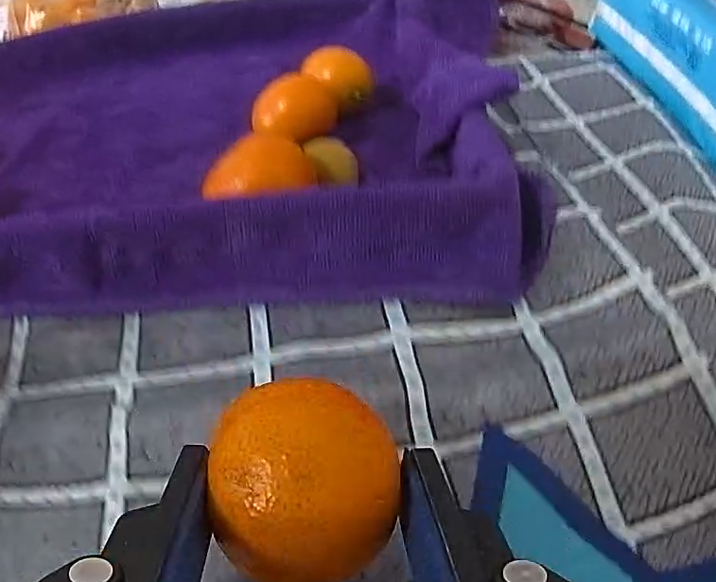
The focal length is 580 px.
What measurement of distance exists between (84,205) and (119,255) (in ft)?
0.222

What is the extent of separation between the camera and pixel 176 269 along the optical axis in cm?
17.3

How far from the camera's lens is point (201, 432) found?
0.150 m

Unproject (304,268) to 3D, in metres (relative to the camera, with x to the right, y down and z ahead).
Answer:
(-0.016, -0.007, 0.176)

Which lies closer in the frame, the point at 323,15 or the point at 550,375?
the point at 550,375

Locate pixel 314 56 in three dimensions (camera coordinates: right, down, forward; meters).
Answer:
(-0.018, -0.107, 0.251)

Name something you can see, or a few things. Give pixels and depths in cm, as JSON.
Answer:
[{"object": "checked cloth", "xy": [676, 334], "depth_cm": 15.9}, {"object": "orange", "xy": [303, 483], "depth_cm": 9.8}]

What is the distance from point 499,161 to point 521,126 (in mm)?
95

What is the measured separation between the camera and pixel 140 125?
26.1 centimetres

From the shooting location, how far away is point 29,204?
219 millimetres

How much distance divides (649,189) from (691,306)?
65mm

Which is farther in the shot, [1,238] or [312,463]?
[1,238]

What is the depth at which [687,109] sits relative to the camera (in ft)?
0.822

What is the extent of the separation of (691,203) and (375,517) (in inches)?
7.52

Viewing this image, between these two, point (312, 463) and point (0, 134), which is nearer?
point (312, 463)

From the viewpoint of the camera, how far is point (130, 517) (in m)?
0.087

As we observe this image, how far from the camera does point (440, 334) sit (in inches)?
6.91

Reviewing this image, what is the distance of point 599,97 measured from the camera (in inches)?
10.76
